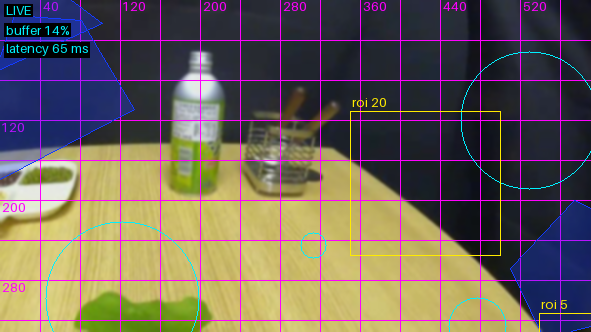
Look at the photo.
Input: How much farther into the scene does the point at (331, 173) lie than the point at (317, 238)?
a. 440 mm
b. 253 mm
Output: b
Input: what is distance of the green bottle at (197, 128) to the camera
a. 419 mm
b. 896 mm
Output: a
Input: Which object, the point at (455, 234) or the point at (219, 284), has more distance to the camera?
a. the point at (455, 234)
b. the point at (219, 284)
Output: a
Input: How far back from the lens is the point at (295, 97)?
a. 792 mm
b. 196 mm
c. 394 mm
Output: c
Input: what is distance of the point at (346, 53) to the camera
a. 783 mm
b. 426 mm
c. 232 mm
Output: a
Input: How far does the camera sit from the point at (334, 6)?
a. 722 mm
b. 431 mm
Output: a
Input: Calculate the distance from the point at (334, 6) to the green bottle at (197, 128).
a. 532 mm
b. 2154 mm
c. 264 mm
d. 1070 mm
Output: a
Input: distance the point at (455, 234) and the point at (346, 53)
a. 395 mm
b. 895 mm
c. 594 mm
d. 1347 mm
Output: c
